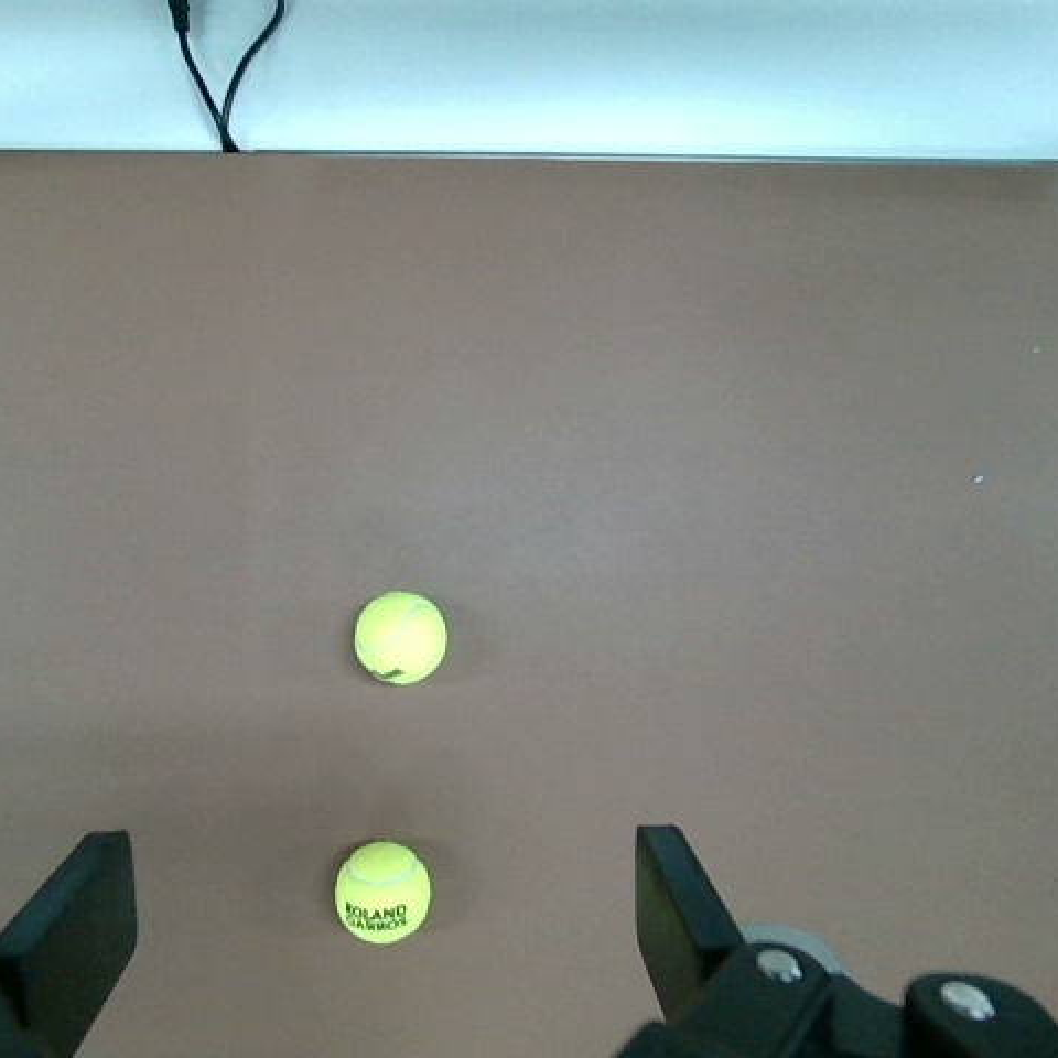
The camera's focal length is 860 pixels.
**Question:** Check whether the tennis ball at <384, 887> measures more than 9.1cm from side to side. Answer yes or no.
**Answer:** no

